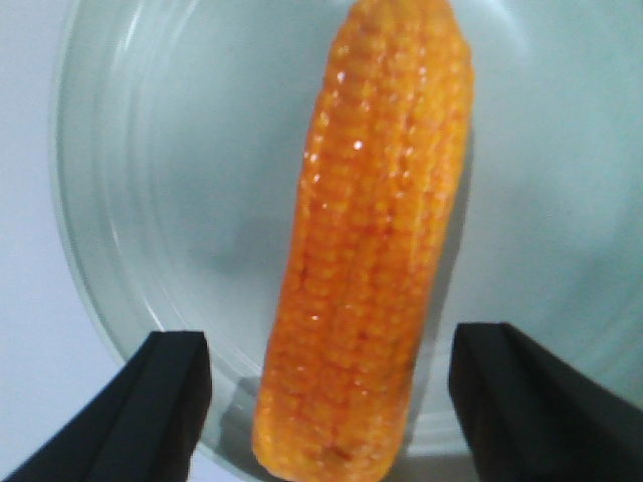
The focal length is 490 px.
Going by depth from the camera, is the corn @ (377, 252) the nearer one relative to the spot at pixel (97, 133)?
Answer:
yes
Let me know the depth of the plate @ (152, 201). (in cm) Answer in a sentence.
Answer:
That's 16.7 cm.
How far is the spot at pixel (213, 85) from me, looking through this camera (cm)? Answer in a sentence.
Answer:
It's about 15.9 cm away.
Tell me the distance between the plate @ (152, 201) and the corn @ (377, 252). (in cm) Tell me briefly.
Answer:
8.7 cm or so.
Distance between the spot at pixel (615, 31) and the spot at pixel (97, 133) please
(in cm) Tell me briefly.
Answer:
Just about 15.2 cm.
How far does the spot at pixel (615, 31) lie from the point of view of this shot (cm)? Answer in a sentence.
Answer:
That's 12.9 cm.
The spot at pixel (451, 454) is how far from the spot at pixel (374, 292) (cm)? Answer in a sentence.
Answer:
That's roughly 6.3 cm.
